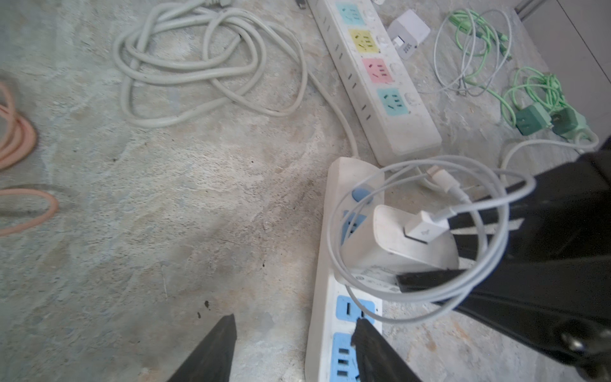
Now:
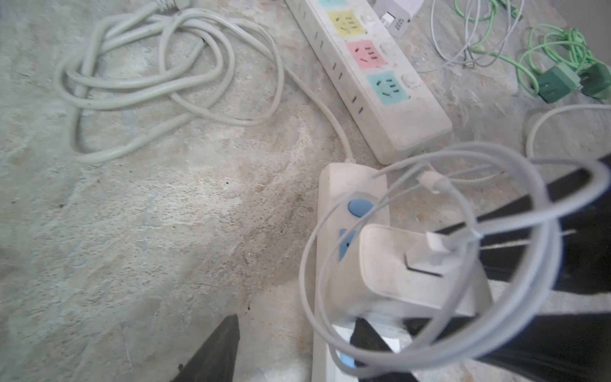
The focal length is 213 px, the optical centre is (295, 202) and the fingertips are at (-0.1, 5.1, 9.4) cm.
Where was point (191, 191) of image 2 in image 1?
[222, 164]
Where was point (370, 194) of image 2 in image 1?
[370, 186]
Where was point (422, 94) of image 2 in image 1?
[420, 111]
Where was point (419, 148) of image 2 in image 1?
[413, 156]
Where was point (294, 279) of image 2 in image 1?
[302, 247]
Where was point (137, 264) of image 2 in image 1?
[175, 216]
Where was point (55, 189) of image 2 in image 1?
[109, 145]
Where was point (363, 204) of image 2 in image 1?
[363, 193]
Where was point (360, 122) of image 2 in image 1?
[366, 127]
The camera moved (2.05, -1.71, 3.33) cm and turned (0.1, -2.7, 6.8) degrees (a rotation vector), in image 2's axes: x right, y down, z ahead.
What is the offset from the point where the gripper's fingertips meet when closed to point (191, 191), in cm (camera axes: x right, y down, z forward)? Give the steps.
Same point in image 1: (222, 164)
Lens distortion: small
With the camera's turn undone = (222, 164) rotated by (-0.1, 2.7, -6.8) degrees = (229, 173)
Shift in x = 229 − 191 = 38 px
Pixels from centre = 229 − 295 = -66 px
Depth = (focal length × move right − pixels from centre × move ahead) / shift = (213 × 2.05 − (-66) × 3.33) / 38 = (436.65 − (-219.78)) / 38 = 656.43 / 38 = 17.3 cm
Right of the camera = (x − centre x) × depth / focal length = (191 − 295) × 17.3 / 213 = -8.4 cm
Down from the camera = (y − centre y) × depth / focal length = (191 − 202) × 17.3 / 213 = -0.9 cm
Offset = (right, down, depth) − fingertips = (-8.4, -0.9, 17.3) − (-0.1, 5.1, 9.4) = (-8.3, -6.0, 7.9) cm
Is that point where the fingertips would close? no
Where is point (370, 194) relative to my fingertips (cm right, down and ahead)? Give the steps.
Same point in image 1: (370, 186)
Lens distortion: small
With the camera's turn undone = (370, 186) rotated by (-0.1, 2.7, -6.8) degrees = (379, 177)
Shift in y = 177 − 194 = -17 px
Pixels from centre = 177 − 202 = -25 px
Depth = (focal length × move down − pixels from centre × move ahead) / shift = (213 × (-1.71) − (-25) × 3.33) / (-17) = (-364.23 − (-83.25)) / (-17) = -280.98 / (-17) = 16.5 cm
Right of the camera = (x − centre x) × depth / focal length = (370 − 295) × 16.5 / 213 = 5.8 cm
Down from the camera = (y − centre y) × depth / focal length = (194 − 202) × 16.5 / 213 = -0.6 cm
Offset = (right, down, depth) − fingertips = (5.8, -0.6, 16.5) − (-0.1, 5.1, 9.4) = (5.9, -5.7, 7.1) cm
Is that point where the fingertips would close? no
